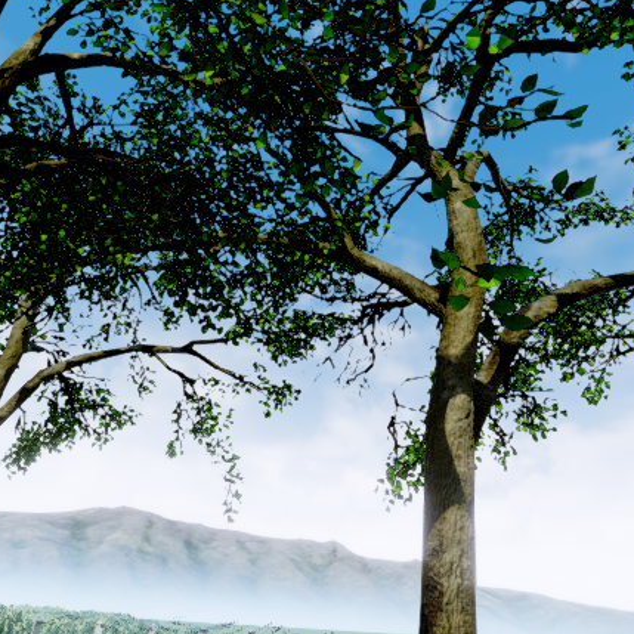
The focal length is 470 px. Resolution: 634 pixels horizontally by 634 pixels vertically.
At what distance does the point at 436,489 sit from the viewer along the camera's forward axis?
7.02 metres

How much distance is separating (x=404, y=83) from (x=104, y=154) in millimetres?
8137

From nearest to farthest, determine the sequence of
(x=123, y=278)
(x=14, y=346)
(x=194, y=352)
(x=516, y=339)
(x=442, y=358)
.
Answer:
1. (x=442, y=358)
2. (x=516, y=339)
3. (x=123, y=278)
4. (x=14, y=346)
5. (x=194, y=352)

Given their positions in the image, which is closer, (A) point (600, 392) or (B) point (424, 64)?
(B) point (424, 64)

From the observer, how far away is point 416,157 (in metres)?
11.6

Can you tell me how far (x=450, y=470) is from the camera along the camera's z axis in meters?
7.05

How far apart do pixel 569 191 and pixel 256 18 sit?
2.48 meters

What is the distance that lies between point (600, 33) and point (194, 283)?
8839 mm

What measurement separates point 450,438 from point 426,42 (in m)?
11.9

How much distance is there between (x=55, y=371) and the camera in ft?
71.2

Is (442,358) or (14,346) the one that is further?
(14,346)

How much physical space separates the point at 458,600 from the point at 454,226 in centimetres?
628

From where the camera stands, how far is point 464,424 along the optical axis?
24.2ft

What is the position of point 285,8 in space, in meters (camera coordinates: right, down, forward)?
(-0.28, -2.88, 4.23)

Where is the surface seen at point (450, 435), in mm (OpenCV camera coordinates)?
(2021, 1757, 7270)

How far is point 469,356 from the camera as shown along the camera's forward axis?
7.85 metres

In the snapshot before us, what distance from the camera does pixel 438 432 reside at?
734cm

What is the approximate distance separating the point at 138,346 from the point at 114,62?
15637 mm

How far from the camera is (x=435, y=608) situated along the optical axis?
254 inches

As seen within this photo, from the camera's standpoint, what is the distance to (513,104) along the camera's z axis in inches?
147

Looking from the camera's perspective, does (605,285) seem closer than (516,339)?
No

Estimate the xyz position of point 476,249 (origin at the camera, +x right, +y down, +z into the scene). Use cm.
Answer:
(302, -132, 886)

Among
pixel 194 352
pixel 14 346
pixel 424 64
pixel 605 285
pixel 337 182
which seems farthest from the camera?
pixel 194 352
